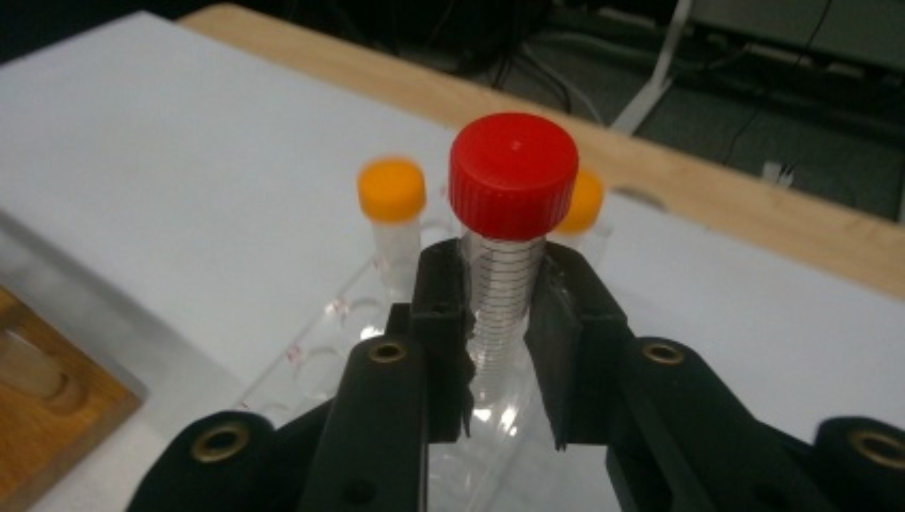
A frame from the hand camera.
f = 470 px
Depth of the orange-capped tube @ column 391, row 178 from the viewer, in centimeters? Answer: The depth is 14.2 cm.
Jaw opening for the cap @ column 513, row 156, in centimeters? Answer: About 1.6 cm.
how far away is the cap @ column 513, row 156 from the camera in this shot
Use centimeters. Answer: 6.3 cm from the camera.
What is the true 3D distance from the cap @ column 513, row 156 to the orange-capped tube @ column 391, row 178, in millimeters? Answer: approx 84 mm
